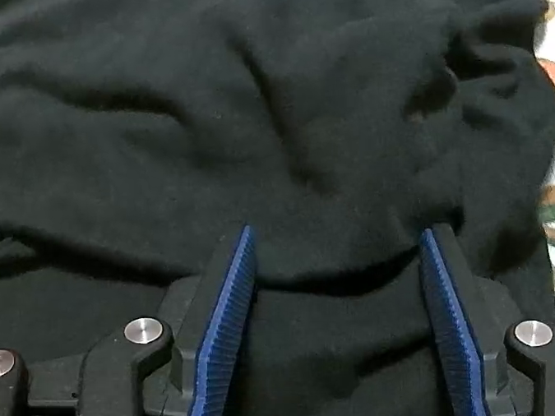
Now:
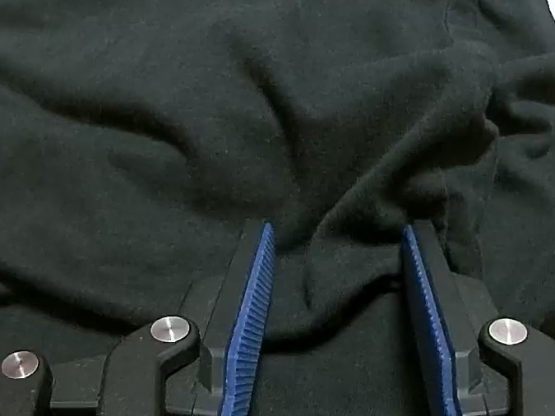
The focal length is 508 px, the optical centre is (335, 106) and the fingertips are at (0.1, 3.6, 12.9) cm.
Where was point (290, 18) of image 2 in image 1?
out of view
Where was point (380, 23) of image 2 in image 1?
out of view
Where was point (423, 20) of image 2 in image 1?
out of view
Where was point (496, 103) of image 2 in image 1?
[459, 48]
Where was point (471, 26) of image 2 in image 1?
out of view
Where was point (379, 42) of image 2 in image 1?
[352, 9]
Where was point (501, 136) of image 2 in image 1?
[466, 79]
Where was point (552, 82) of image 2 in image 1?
[514, 25]
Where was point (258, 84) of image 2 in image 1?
[241, 56]
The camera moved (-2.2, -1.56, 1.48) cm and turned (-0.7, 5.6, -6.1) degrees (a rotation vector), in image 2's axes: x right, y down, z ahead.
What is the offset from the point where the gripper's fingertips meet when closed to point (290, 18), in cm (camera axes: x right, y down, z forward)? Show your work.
In image 1: out of view, so can't triangulate
Depth ~ 15.4 cm
Right of the camera = (x - centre x) * depth / focal length = (290 - 335) * 15.4 / 508 = -1.4 cm
Down from the camera = (y - centre y) * depth / focal length = (18 - 106) * 15.4 / 508 = -2.7 cm
Offset = (right, down, depth) - fingertips = (-1.4, -2.7, 15.4) - (0.1, 3.6, 12.9) = (-1.5, -6.3, 2.5) cm
Would closing now pinch that exact spot? no
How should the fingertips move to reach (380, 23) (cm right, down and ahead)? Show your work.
In image 1: out of view, so can't triangulate
Depth ~ 15.9 cm
Right of the camera = (x - centre x) * depth / focal length = (380 - 335) * 15.9 / 508 = 1.4 cm
Down from the camera = (y - centre y) * depth / focal length = (23 - 106) * 15.9 / 508 = -2.6 cm
Offset = (right, down, depth) - fingertips = (1.4, -2.6, 15.9) - (0.1, 3.6, 12.9) = (1.3, -6.2, 3.0) cm
Would closing now pinch that exact spot? no
